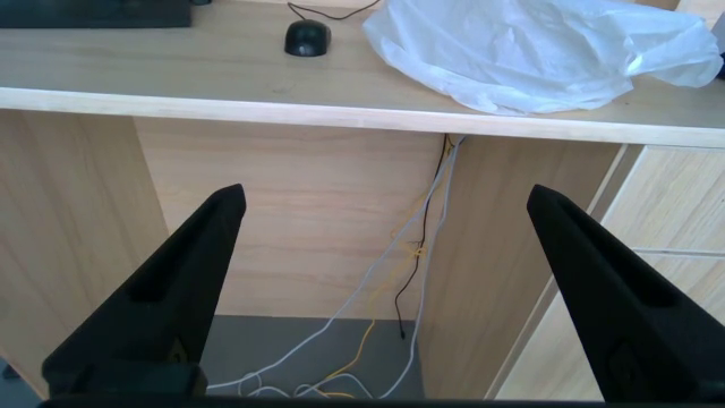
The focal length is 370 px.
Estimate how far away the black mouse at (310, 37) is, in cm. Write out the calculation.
True size ≈ 5.3 cm
Opposite edges: (286, 37), (330, 37)
Apparent size = 330 - 286 = 44 px
Distance = focal length · true size / apparent size = 370 · 5.3 / 44 = 44.6 cm
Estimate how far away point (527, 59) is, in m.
0.286
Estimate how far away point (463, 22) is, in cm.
31.3
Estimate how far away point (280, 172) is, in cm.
88.9
